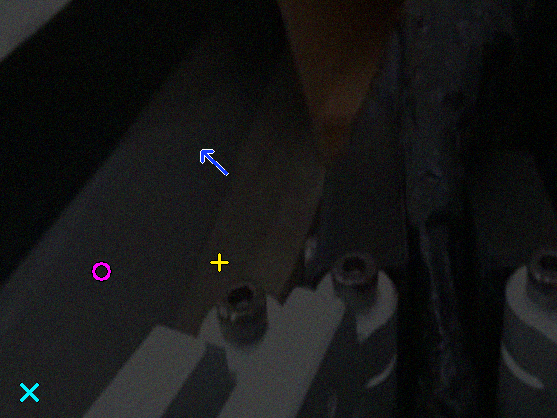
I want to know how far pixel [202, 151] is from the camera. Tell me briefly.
The depth is 30.5 inches.
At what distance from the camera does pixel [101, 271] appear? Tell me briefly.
Approximately 23.8 inches.
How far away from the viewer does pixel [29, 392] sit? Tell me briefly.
21.0 inches from the camera.
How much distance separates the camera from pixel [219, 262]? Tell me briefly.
I'd estimate 29.2 inches.
